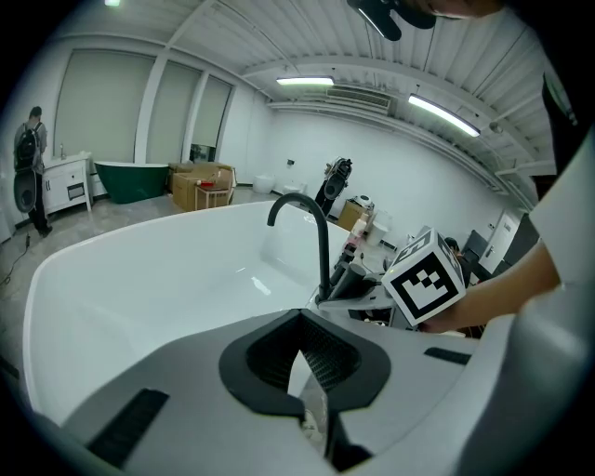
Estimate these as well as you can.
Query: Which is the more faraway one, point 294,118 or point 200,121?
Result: point 294,118
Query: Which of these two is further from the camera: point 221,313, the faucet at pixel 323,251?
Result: point 221,313
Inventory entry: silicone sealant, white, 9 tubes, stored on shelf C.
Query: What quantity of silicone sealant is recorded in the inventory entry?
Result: 9 tubes
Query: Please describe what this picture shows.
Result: A wide-angle view from a gripper shows a white bathtub with a black curved spout in a bright room, with a person standing in the background and various furnishings and boxes along the walls.
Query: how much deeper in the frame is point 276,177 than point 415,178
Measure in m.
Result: approximately 1.61 meters
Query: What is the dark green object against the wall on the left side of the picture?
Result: It is a dark green bathtub.
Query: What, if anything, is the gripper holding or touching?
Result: Unclear; a pale, pointed piece shows at its opening.
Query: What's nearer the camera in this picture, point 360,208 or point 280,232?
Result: point 280,232
